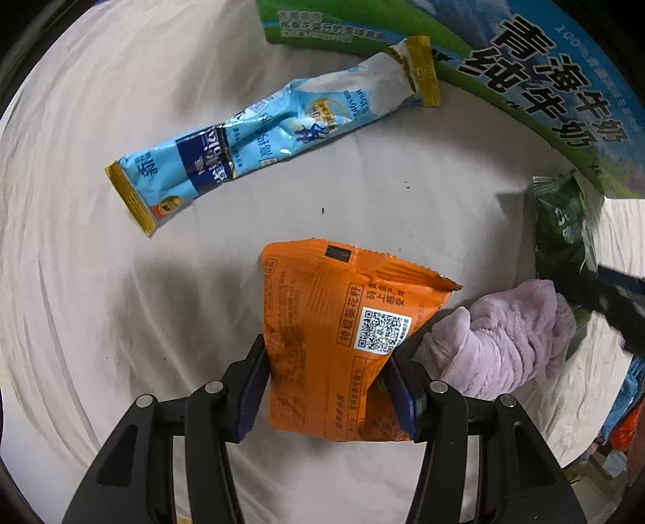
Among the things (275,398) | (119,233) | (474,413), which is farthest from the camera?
(119,233)

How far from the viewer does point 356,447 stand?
0.407 feet

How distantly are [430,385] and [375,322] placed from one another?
3.1 cm

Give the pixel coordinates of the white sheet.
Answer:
(101,302)

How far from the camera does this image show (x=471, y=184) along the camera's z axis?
129 millimetres

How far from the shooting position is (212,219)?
0.128m

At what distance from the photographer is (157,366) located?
0.393 feet

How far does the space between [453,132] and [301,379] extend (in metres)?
0.168

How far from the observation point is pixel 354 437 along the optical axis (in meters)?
0.094

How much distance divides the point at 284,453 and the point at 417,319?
0.120m

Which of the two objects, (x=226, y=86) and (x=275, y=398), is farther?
(x=226, y=86)

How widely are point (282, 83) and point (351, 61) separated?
0.053 meters

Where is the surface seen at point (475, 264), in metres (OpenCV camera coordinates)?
(0.090, -0.005, 0.130)

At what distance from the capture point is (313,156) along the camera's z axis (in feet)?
0.423

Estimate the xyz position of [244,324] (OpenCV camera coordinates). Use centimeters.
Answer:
(-4.6, 2.9, 13.0)

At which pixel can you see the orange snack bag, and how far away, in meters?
[343, 347], 0.088 meters

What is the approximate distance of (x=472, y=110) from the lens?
0.410 ft

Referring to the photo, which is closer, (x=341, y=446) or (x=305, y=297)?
(x=305, y=297)

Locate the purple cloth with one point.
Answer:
[508, 339]

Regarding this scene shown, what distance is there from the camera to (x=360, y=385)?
8.9cm
